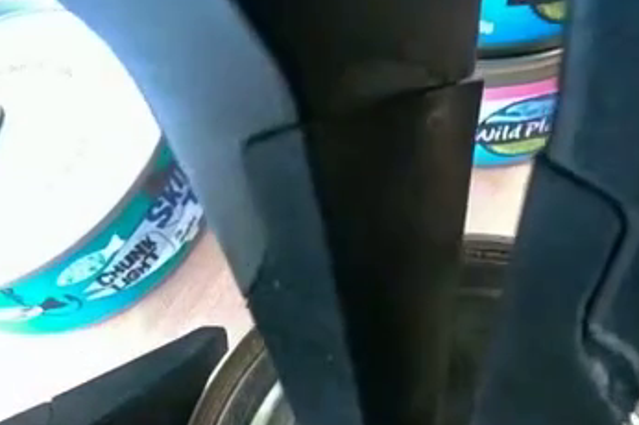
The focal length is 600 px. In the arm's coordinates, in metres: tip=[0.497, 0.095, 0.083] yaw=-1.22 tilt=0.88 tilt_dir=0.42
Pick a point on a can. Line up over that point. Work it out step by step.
Can: pixel (4, 206)
Spot straight below the gripper: (457, 351)
Error right in the picture ≈ -0.098 m
Error up in the picture ≈ 0.037 m
Picture right, in the arm's axes = (cos(yaw), sin(yaw)) = (cos(-1.22), sin(-1.22)) = (0.344, -0.939)
Picture up, in the arm's axes = (-sin(yaw), cos(yaw)) = (0.939, 0.344)
Move = error right · picture right + error up · picture up = -0.098 · (0.344, -0.939) + 0.037 · (0.939, 0.344) = (0.001, 0.105) m
Goal = tip + move = (0.497, 0.095) + (0.001, 0.105) = (0.498, 0.200) m
Distance to move = √(0.001² + 0.105²) = 0.105 m
Lined up before the move (within 0.02 m)? 0.105 ≥ 0.02, so no
